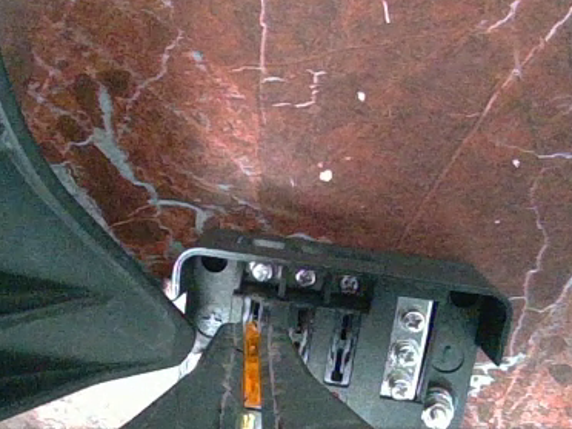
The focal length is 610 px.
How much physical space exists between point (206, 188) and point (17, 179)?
0.070 metres

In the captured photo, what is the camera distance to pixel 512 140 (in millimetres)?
177

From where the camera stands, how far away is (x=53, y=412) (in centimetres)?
20.1

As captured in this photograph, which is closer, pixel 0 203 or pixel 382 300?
pixel 0 203

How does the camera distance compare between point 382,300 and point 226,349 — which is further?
point 382,300

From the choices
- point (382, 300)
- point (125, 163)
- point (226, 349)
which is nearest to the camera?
point (226, 349)

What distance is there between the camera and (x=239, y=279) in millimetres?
172

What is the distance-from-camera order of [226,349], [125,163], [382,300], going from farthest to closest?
[125,163], [382,300], [226,349]

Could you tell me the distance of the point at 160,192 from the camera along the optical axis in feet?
0.611

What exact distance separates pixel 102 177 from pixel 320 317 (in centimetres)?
8.0

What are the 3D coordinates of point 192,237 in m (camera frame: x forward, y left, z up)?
(0.188, 0.029, -0.007)

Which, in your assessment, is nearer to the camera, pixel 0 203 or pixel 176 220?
pixel 0 203

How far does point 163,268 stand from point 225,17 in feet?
0.254

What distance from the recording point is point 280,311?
0.555 ft

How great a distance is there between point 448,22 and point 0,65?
11.9 cm

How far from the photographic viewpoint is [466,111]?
17.7 cm

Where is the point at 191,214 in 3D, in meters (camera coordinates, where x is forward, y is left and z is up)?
(0.187, 0.029, 0.000)

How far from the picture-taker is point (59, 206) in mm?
128

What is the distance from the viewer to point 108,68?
18.1 centimetres

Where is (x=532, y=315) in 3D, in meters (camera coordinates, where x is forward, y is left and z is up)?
(0.185, -0.075, -0.031)

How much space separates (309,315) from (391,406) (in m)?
0.034

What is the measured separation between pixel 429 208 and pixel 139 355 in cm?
9.4

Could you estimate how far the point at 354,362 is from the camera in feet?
0.542
